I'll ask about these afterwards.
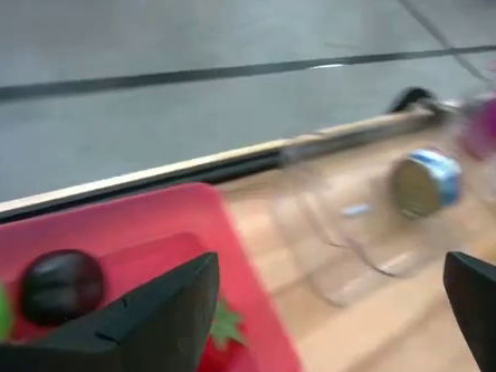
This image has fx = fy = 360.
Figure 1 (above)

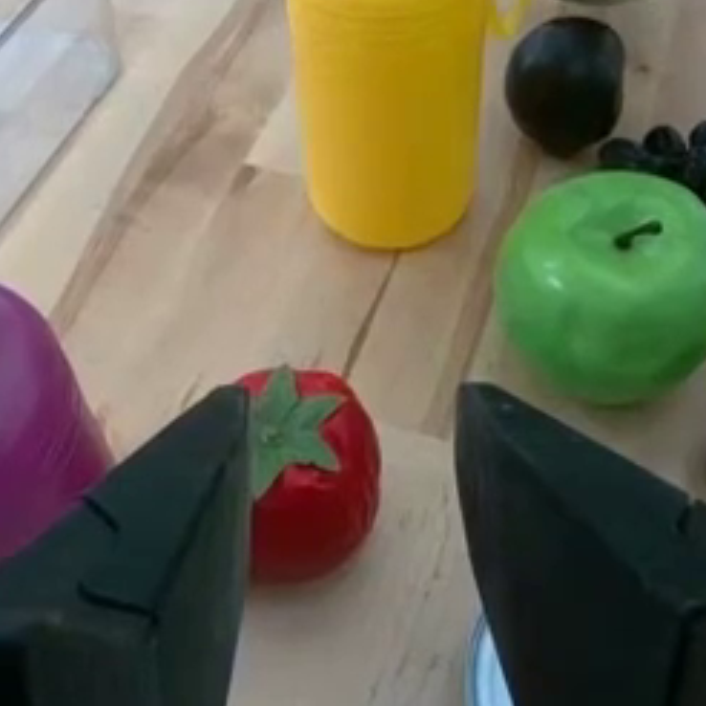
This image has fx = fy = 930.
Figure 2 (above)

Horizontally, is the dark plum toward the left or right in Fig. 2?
right
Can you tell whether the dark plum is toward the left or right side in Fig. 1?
left
